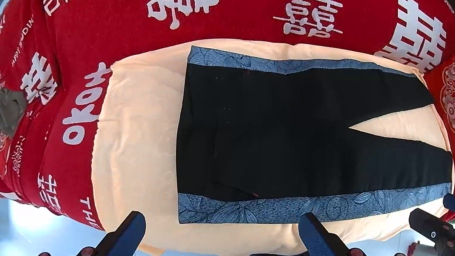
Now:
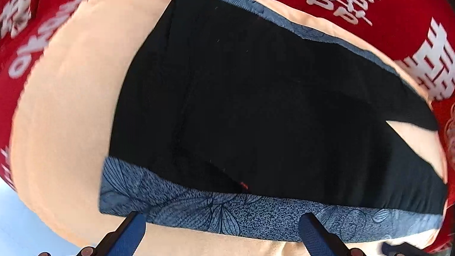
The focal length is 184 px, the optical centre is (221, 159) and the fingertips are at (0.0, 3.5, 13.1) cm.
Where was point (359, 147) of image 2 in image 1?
[330, 154]
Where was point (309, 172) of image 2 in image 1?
[294, 180]
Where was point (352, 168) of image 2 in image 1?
[326, 170]
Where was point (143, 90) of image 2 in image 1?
[189, 151]
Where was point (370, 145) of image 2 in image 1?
[341, 150]
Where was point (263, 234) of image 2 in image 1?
[272, 220]
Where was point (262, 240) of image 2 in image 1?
[272, 224]
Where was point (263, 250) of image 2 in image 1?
[277, 232]
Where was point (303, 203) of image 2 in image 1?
[293, 198]
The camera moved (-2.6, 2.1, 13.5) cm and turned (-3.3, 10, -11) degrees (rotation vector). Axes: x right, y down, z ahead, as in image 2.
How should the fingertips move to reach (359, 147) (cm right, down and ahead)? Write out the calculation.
Same point in image 1: (330, 154)
Lens distortion: too large to triangulate
Depth by eye ≈ 18.2 cm
Right of the camera ≈ 17.3 cm
Down from the camera ≈ -1.5 cm
From the fingertips = (right, down, depth) - fingertips = (17.3, -1.5, 18.2) - (0.0, 3.5, 13.1) = (17.3, -5.0, 5.1) cm
Between the fingers? no
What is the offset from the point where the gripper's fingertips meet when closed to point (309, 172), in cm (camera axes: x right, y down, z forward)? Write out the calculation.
Same point in image 1: (294, 180)
Lens distortion: small
Without the rotation = (294, 180) rotated by (3.3, -10, 11) degrees = (255, 178)
Disparity in x = 255 - 309 = -54 px
Pixels from centre = 255 - 221 = 34 px
Depth = (focal length × move right - pixels from centre × move ahead) / disparity = (184 × (-2.6) - 34 × 13.5) / (-54) = (-478.4 - 459) / (-54) = -937.4 / (-54) = 17.4 cm
Right of the camera ≈ 9.1 cm
Down from the camera ≈ 1.4 cm
From the fingertips = (right, down, depth) - fingertips = (9.1, 1.4, 17.4) - (0.0, 3.5, 13.1) = (9.1, -2.1, 4.3) cm
Between the fingers? no
